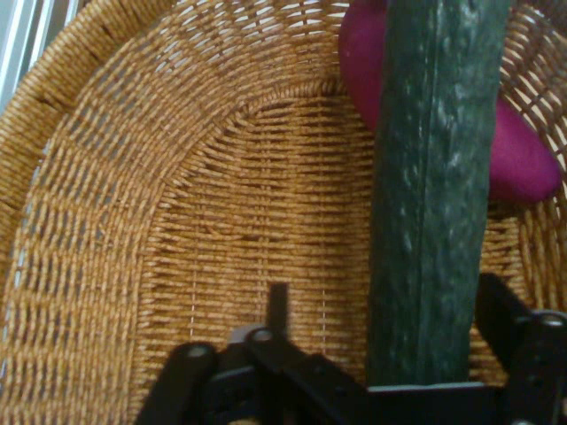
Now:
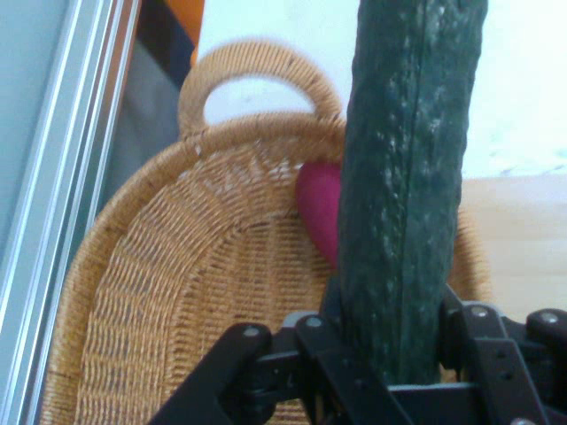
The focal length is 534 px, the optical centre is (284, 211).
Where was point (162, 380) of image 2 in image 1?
[135, 330]
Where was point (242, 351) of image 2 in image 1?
on the gripper
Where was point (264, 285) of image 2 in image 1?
[285, 193]
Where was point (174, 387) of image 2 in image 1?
[153, 342]
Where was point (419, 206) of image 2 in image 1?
moved
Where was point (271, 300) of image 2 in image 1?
[297, 215]
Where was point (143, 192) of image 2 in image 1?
[95, 42]
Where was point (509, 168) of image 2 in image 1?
out of view
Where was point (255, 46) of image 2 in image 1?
out of view
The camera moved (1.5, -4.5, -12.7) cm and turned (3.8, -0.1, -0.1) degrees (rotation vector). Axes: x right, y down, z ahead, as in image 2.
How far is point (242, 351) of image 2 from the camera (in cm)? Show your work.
Match in image 1: it moves with the camera, so can't triangulate
Estimated depth ~ 12.7 cm
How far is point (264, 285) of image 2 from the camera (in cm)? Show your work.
Match in image 1: (285, 193)
Lens distortion: small
Corrected for the turn = (285, 193) rotated by (-3.8, 0.1, 0.1) degrees = (286, 228)
Shift in y = 228 - 285 = -57 px
Pixels from centre = 228 - 211 = 17 px
Depth = (focal length * move down - pixels from centre * move ahead) / shift = (534 * (-4.5) - 17 * (-12.7)) / (-57) = (-2403 - (-215.9)) / (-57) = -2187.1 / (-57) = 38.4 cm
